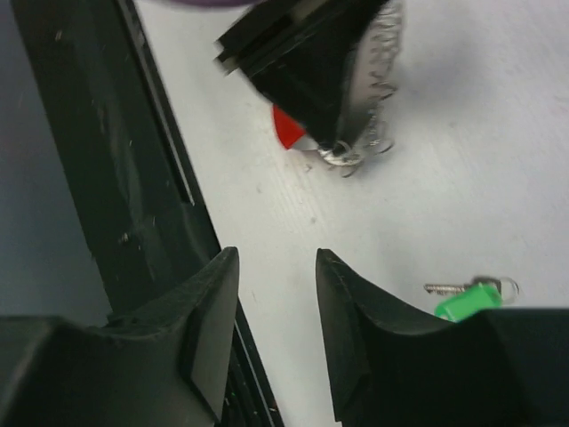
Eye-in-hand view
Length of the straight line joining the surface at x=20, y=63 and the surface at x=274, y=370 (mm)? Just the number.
457
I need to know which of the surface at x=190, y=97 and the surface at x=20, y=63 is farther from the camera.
surface at x=20, y=63
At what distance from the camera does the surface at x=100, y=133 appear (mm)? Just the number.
378
